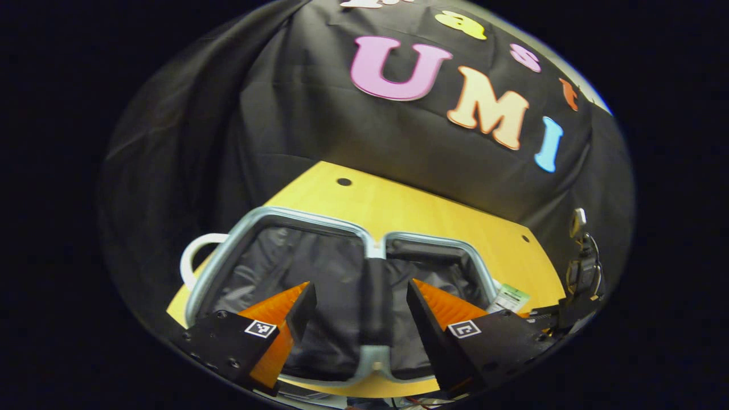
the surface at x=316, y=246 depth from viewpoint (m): 0.293
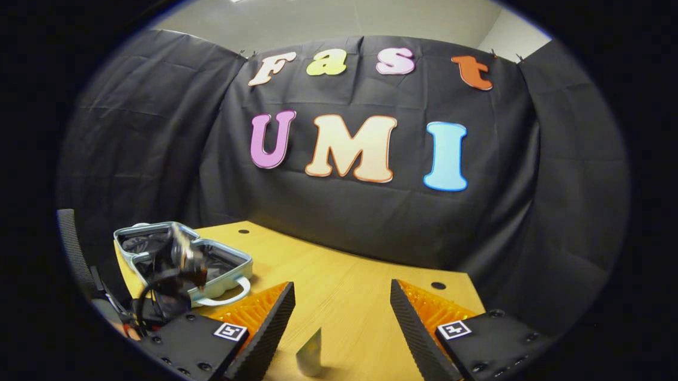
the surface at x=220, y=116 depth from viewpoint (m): 0.993
